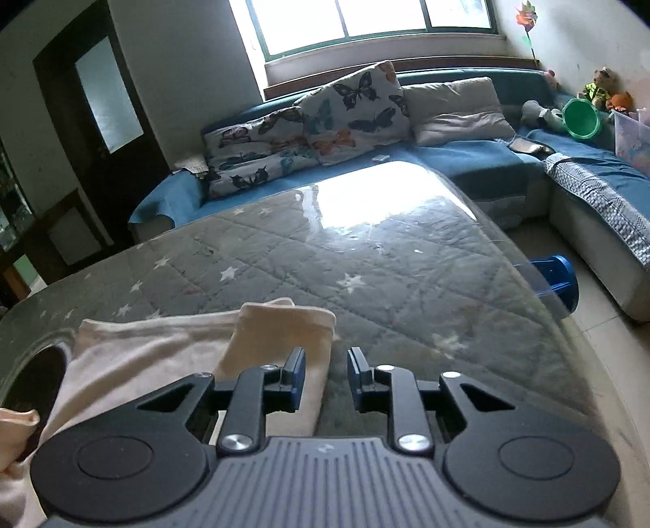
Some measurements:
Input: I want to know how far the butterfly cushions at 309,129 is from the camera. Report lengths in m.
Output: about 1.445 m
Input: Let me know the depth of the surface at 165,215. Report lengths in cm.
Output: about 111.4 cm
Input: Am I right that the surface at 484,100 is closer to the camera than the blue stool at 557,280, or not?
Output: no
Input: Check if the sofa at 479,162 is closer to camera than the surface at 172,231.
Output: no
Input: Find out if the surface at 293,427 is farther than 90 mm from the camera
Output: yes
